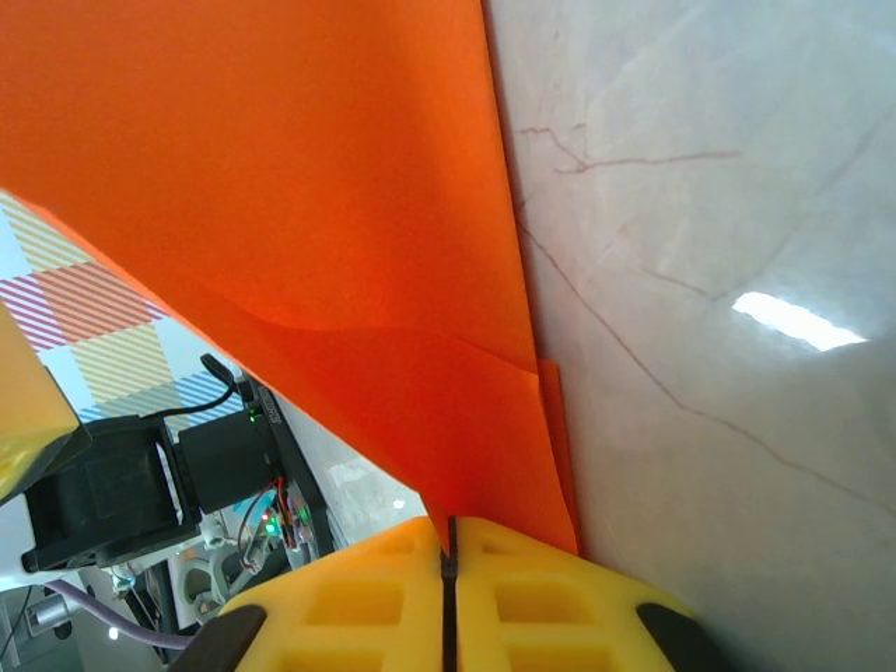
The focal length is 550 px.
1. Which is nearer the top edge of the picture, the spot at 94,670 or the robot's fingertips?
The robot's fingertips are closer to the top edge than the spot at 94,670.
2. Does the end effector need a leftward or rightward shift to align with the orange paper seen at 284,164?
The lateral correction needed for the orange paper seen at 284,164 is to the left.
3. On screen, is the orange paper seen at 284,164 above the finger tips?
Yes.
